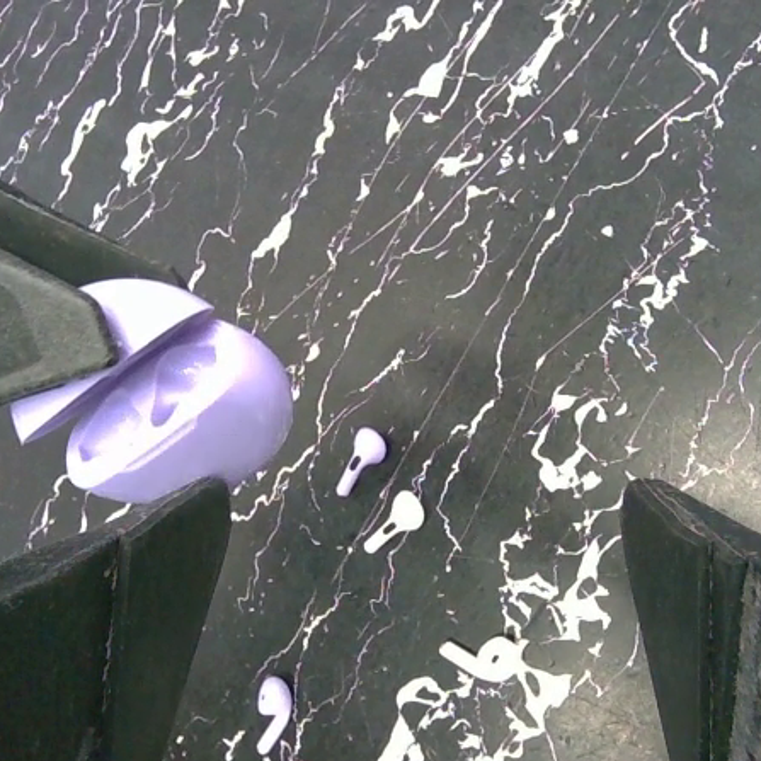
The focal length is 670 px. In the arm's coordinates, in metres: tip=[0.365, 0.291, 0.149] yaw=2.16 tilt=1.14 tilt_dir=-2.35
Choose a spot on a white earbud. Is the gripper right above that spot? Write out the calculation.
White earbud: pixel (370, 450)
Going straight down, the gripper lands at: (563, 522)
Gap right in the image ≈ -0.082 m
Gap up in the image ≈ 0.033 m
Image right, in the arm's axes = (cos(yaw), sin(yaw)) = (cos(2.16), sin(2.16)) = (-0.556, 0.831)
Image up, in the arm's axes = (-sin(yaw), cos(yaw)) = (-0.831, -0.556)
Move = gap right * image right + gap up * image up = -0.082 * (-0.556, 0.831) + 0.033 * (-0.831, -0.556) = (0.018, -0.086) m
Target = tip + move = (0.365, 0.291) + (0.018, -0.086) = (0.383, 0.205) m
Length of the move = sqrt(0.018^2 + (-0.086)^2) = 0.088 m
Lined up (within 0.02 m)? 0.088 >= 0.02, so no
